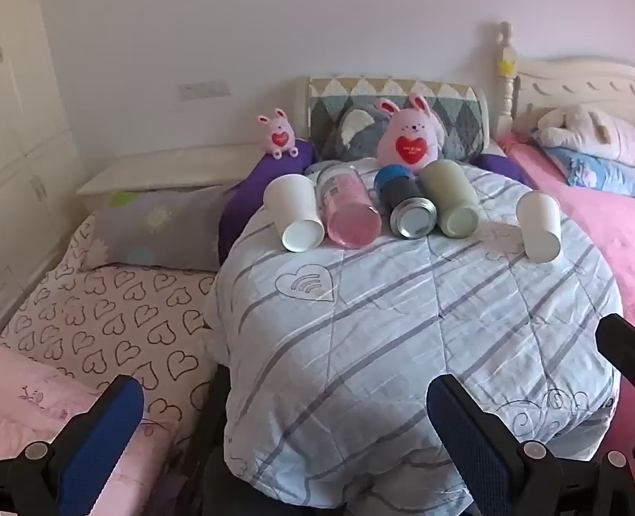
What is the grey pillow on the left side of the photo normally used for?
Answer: Resting one's head.
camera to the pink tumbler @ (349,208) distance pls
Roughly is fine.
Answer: 394 mm
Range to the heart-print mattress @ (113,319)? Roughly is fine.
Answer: 900 mm
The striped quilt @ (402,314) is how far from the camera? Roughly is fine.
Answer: 327 mm
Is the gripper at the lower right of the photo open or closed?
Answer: It is open.
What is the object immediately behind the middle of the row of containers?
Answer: It is a pink plush rabbit with a red heart on its front.
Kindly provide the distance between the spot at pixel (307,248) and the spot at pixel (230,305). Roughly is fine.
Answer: 115 mm
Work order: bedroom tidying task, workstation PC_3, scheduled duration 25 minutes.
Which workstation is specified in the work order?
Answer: The workstation specified is PC_3.
